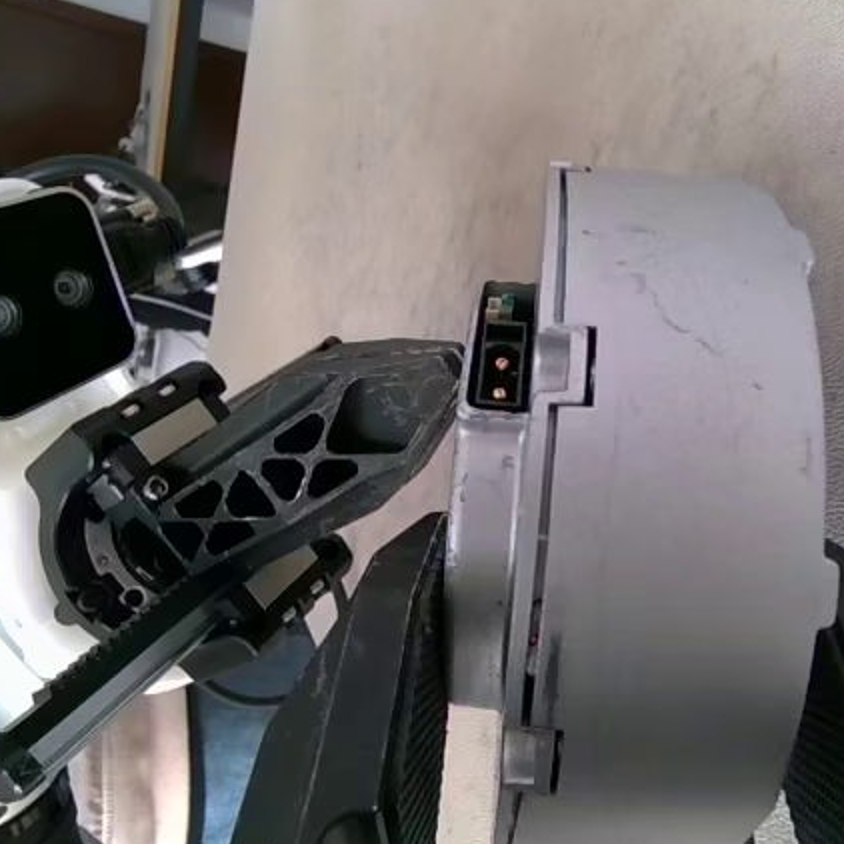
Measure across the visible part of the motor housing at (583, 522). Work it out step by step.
Real span ≈ 3.5 cm
Edge pixels: (451, 513), (822, 539)
Span in pixels = √((822 − 451)² + (539 − 513)²) = 372 px
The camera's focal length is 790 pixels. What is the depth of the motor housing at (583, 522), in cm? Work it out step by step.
Distance from the camera = focal length × real span / span in pixels = 790 × 3.5 / 372 = 7.4 cm
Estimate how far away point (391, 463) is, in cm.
12.4
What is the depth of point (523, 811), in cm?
7.8
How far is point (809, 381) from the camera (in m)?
0.072
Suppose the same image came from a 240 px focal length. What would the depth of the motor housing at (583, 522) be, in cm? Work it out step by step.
Distance from the camera = focal length × real span / span in pixels = 240 × 3.5 / 372 = 2.3 cm
